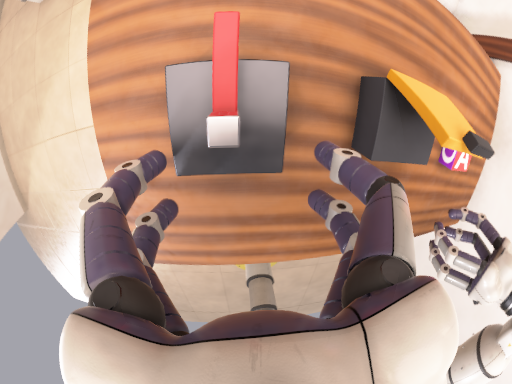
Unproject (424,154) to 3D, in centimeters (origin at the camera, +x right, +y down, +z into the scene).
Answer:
(29.1, -6.5, 23.9)

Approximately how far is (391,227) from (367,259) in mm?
19

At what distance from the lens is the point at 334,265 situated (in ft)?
5.715

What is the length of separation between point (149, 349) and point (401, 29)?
44.6 centimetres

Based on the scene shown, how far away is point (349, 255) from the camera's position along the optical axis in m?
0.132

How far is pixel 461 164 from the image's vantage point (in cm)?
27.3

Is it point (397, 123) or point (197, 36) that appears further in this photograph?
point (397, 123)

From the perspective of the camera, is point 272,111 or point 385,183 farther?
point 272,111

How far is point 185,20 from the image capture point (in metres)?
0.170

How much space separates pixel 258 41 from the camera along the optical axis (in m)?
0.198

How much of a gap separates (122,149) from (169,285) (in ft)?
6.208

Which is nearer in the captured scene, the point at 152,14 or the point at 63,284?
the point at 152,14

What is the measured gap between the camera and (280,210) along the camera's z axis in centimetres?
34.1

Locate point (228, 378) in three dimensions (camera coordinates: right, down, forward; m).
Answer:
(-0.005, 0.033, 0.022)

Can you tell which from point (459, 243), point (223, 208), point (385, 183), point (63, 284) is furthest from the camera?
point (63, 284)

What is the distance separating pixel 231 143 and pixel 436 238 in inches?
17.60

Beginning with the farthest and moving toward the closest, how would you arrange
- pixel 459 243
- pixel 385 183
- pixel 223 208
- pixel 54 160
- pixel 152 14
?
pixel 54 160 → pixel 459 243 → pixel 223 208 → pixel 152 14 → pixel 385 183

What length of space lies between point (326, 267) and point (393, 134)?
1.809 meters

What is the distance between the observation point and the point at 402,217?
2.85 inches

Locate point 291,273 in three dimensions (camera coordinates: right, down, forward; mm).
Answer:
(340, 781, 1714)

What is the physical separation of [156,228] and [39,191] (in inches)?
82.65

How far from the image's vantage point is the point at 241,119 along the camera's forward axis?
17.8 centimetres

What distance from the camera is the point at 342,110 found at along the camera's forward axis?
0.256 m
